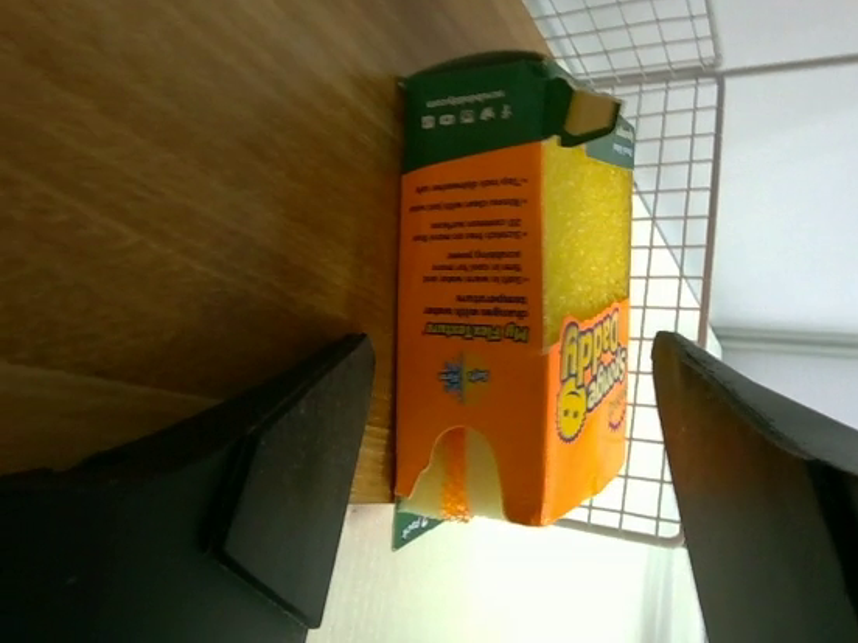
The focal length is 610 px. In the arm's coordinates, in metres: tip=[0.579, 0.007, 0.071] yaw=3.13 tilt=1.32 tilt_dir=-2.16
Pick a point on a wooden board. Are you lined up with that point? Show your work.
Wooden board: pixel (205, 52)
Going straight down, the gripper lands at: (460, 348)
Error right in the picture ≈ -0.064 m
Error up in the picture ≈ 0.057 m
Picture right, in the arm's axes = (cos(yaw), sin(yaw)) = (cos(3.13), sin(3.13)) = (-1.000, 0.012)
Picture up, in the arm's axes = (-sin(yaw), cos(yaw)) = (-0.012, -1.000)
Move = error right * picture right + error up * picture up = -0.064 * (-1.000, 0.012) + 0.057 * (-0.012, -1.000) = (0.063, -0.058) m
Target = tip + move = (0.579, 0.007) + (0.063, -0.058) = (0.642, -0.051) m
Distance to move = sqrt(0.063^2 + (-0.058)^2) = 0.086 m
Lined up (within 0.02 m)? 0.086 >= 0.02, so no
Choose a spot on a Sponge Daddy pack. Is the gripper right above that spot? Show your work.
Sponge Daddy pack: pixel (516, 191)
Going straight down, the gripper lands at: (460, 348)
Error right in the picture ≈ 0.002 m
Error up in the picture ≈ 0.039 m
Picture right, in the arm's axes = (cos(yaw), sin(yaw)) = (cos(3.13), sin(3.13)) = (-1.000, 0.012)
Picture up, in the arm's axes = (-sin(yaw), cos(yaw)) = (-0.012, -1.000)
Move = error right * picture right + error up * picture up = 0.002 * (-1.000, 0.012) + 0.039 * (-0.012, -1.000) = (-0.002, -0.039) m
Target = tip + move = (0.579, 0.007) + (-0.002, -0.039) = (0.577, -0.032) m
Distance to move = sqrt((-0.002)^2 + (-0.039)^2) = 0.039 m
Lined up (within 0.02 m)? 0.039 >= 0.02, so no
